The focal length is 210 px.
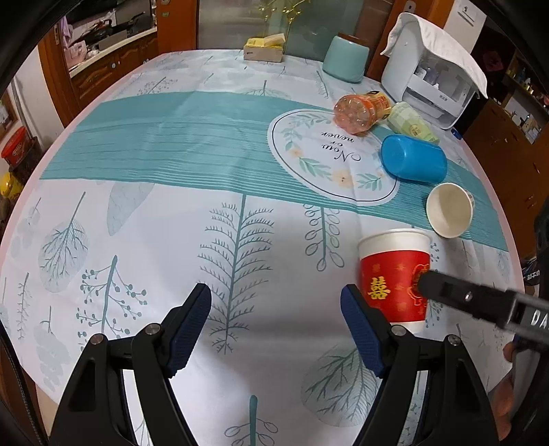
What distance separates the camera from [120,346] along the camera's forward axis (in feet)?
0.204

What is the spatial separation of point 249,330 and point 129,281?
111 mm

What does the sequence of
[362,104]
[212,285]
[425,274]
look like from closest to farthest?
[425,274] → [212,285] → [362,104]

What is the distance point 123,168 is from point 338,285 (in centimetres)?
27.2

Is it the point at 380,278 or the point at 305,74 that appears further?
the point at 305,74

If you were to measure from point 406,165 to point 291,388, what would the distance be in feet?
0.915

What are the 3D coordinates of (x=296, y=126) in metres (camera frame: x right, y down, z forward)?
(0.034, -0.153, 0.277)

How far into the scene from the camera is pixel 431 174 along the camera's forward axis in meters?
0.234

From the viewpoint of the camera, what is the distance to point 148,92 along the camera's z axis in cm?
29.6

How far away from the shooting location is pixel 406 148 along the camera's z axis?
0.221m

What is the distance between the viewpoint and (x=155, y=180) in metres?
0.200

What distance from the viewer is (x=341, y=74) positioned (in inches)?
16.34

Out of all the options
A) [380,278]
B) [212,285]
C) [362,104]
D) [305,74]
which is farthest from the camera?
[305,74]

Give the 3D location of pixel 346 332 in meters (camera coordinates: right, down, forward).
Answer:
(0.062, 0.084, 0.157)

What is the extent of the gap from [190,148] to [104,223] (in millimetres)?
134

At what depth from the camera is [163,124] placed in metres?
0.248

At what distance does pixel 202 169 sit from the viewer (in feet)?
0.707

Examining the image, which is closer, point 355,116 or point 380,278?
point 380,278

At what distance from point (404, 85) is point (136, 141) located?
59.7 centimetres

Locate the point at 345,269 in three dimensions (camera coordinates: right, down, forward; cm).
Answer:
(6.6, 3.3, 18.4)

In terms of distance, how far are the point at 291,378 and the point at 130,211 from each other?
21.3 centimetres

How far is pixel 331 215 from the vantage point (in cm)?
21.1

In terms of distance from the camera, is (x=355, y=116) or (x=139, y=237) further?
(x=355, y=116)
